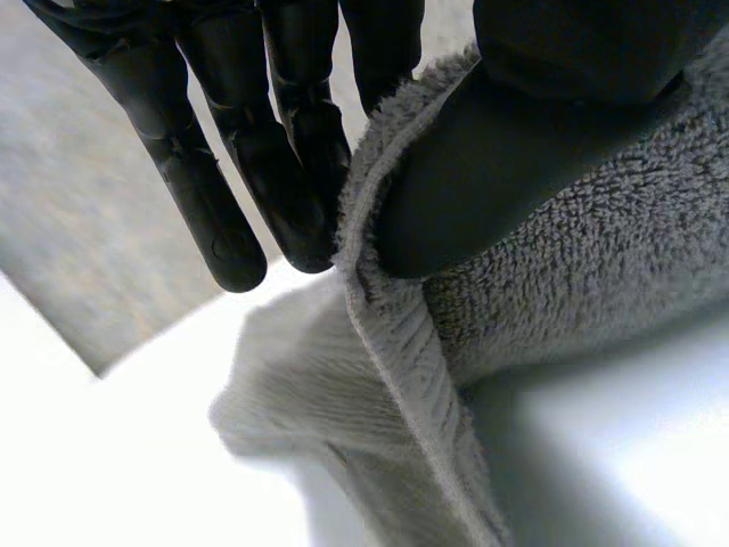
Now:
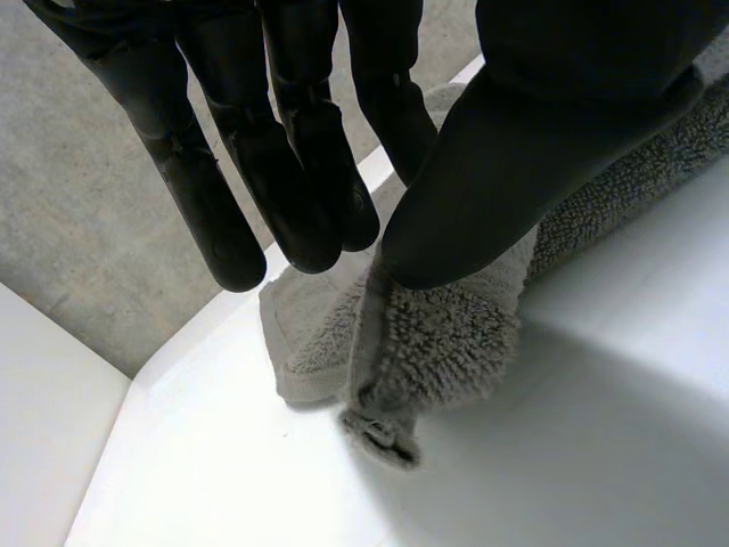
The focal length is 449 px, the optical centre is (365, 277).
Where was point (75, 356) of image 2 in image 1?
[46, 345]
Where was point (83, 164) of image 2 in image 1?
[94, 158]
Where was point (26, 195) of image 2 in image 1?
[32, 178]
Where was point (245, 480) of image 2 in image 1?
[176, 522]
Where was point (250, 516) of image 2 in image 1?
out of view
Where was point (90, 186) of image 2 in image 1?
[97, 180]
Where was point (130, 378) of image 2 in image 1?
[97, 375]
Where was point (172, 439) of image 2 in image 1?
[119, 455]
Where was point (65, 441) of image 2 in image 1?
[13, 434]
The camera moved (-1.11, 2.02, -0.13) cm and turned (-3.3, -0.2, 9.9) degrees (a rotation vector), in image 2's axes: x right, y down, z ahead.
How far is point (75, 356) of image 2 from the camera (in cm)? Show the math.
Same point in image 1: (46, 345)
Lens distortion: small
Without the rotation = (46, 345) rotated by (3.3, 0.2, -9.9) degrees = (66, 372)
Disparity in y = 372 - 356 = 16 px
Pixels from centre = 372 - 277 = 95 px
Depth = (focal length * move down - pixels from centre * move ahead) / disparity = (449 * 2.02 - 95 * (-0.13)) / 16 = (906.98 - (-12.35)) / 16 = 919.33 / 16 = 57.5 cm
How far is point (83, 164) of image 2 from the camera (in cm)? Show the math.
Same point in image 1: (94, 158)
Lens distortion: small
Without the rotation = (94, 158) rotated by (3.3, 0.2, -9.9) degrees = (74, 180)
Disparity in y = 180 - 164 = 16 px
Pixels from centre = 180 - 277 = -97 px
Depth = (focal length * move down - pixels from centre * move ahead) / disparity = (449 * 2.02 - (-97) * (-0.13)) / 16 = (906.98 - 12.61) / 16 = 894.37 / 16 = 55.9 cm
